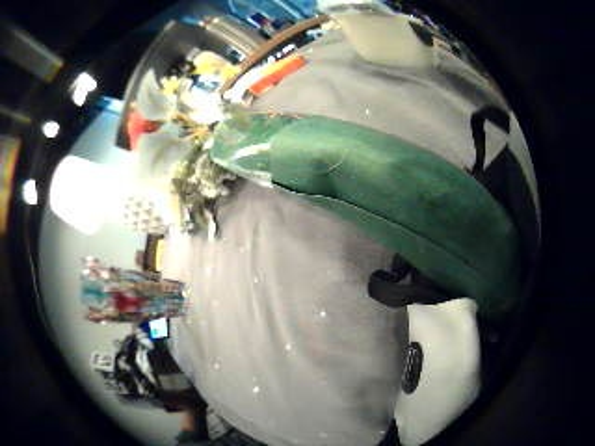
closer: the surface at <222, 292> or the surface at <207, 292>:
The surface at <222, 292>
the surface at <222, 322> camera range:
13.9 centimetres
lens-to-surface at <207, 288> distance:
17.0 centimetres
the surface at <216, 300> distance from lens:
15.3 centimetres
Euclidean distance the surface at <216, 300> to the surface at <222, 292>:
1.9 centimetres
